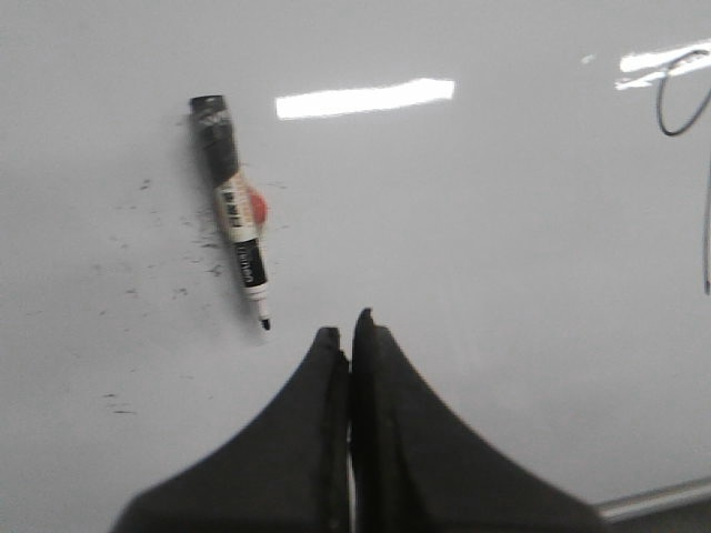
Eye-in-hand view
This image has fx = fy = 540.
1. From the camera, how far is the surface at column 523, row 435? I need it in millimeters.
approximately 402 millimeters
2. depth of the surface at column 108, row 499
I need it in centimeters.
approximately 35.2 centimeters
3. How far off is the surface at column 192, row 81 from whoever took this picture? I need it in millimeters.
approximately 311 millimeters
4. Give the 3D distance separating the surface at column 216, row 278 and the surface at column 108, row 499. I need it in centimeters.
approximately 16.0 centimeters
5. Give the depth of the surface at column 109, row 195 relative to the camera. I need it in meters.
approximately 0.316 meters
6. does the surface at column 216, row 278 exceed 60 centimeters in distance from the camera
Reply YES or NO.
NO
